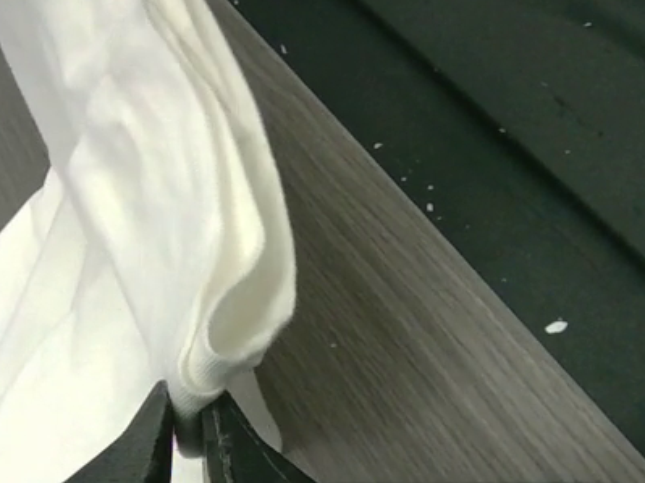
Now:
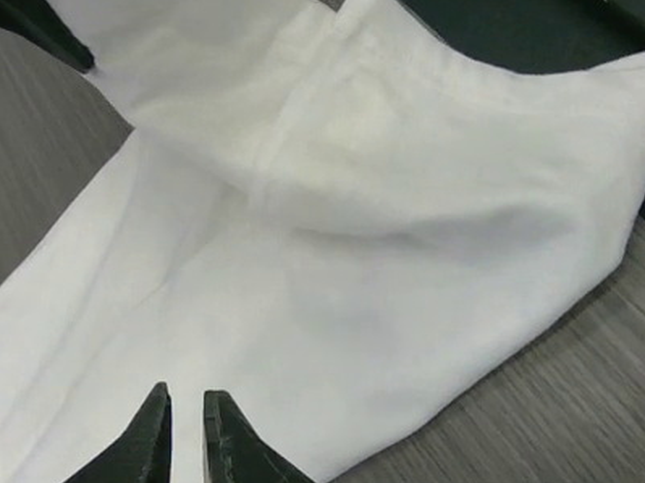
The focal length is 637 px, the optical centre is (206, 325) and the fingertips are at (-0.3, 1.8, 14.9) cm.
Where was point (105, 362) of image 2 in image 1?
[25, 383]
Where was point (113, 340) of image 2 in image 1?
[33, 362]
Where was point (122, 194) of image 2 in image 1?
[44, 223]
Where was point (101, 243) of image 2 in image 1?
[25, 268]
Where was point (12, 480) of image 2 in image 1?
out of view
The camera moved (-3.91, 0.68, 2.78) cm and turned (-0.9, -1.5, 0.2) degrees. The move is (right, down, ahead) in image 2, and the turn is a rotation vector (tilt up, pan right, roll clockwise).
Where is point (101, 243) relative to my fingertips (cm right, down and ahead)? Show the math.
Same point in image 1: (25, 268)
Lens distortion: small
With the camera's turn undone = (25, 268) rotated by (0.9, 1.5, -0.2) degrees = (42, 259)
Shift in x = 42 − 101 = -59 px
Pixels from centre = 42 − 206 = -164 px
Depth = (focal length × move right − pixels from centre × move ahead) / shift = (637 × (-3.91) − (-164) × 2.78) / (-59) = (-2490.67 − (-455.92)) / (-59) = -2034.75 / (-59) = 34.5 cm
Right of the camera = (x − centre x) × depth / focal length = (101 − 206) × 34.5 / 637 = -5.7 cm
Down from the camera = (y − centre y) × depth / focal length = (243 − 325) × 34.5 / 637 = -4.4 cm
Offset = (right, down, depth) − fingertips = (-5.7, -4.4, 34.5) − (-0.3, 1.8, 14.9) = (-5.4, -6.2, 19.6) cm
Between the fingers? no
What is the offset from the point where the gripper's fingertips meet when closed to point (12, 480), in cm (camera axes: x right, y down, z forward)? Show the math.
Same point in image 1: out of view, so can't triangulate
Depth by eye ≈ 36.3 cm
Right of the camera ≈ -11.2 cm
Down from the camera ≈ 8.9 cm
Offset = (right, down, depth) − fingertips = (-11.2, 8.9, 36.3) − (-0.3, 1.8, 14.9) = (-10.9, 7.1, 21.4) cm
Between the fingers? no
